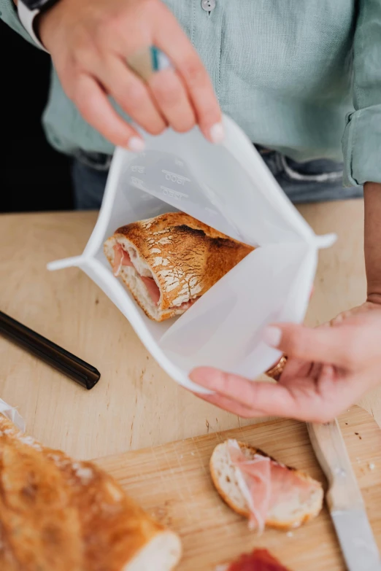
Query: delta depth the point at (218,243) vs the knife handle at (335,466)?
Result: 86 millimetres, approximately.
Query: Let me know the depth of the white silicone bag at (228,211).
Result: Estimated at 519 millimetres.
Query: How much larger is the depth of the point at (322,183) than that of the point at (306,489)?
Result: 243 millimetres more distance.
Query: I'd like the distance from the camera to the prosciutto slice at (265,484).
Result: Maybe 488 millimetres.
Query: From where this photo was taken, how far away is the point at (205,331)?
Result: The depth is 528 millimetres.
